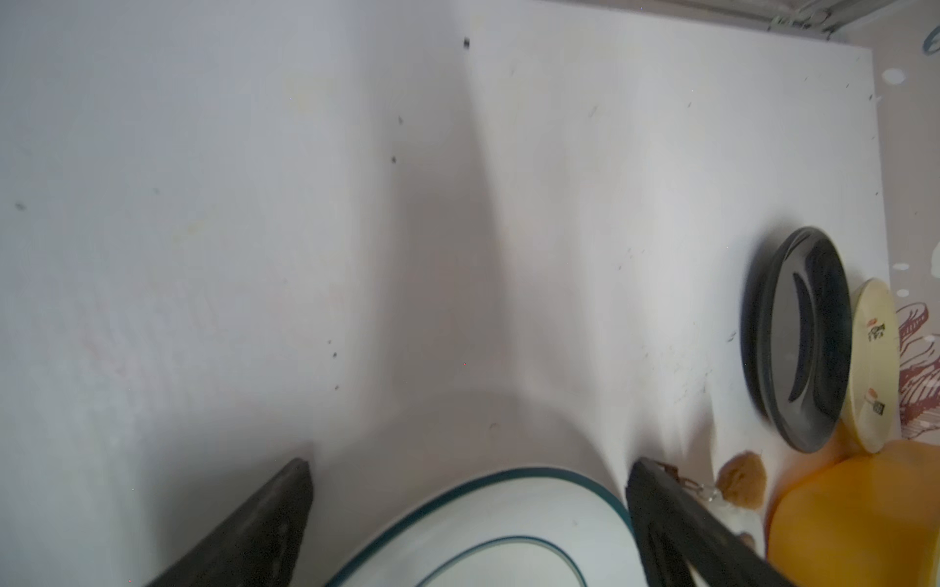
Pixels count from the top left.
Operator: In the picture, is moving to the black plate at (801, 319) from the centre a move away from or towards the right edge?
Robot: towards
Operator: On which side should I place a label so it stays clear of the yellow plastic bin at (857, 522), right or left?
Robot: left
